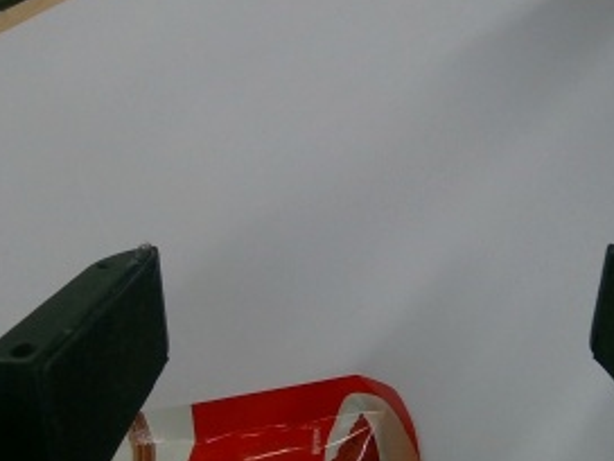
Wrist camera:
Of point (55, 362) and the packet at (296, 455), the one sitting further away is the packet at (296, 455).
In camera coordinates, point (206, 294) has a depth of 0.184 m.
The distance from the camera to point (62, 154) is 0.250 m.
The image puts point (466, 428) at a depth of 0.140 m.
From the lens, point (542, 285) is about 0.164 m away.
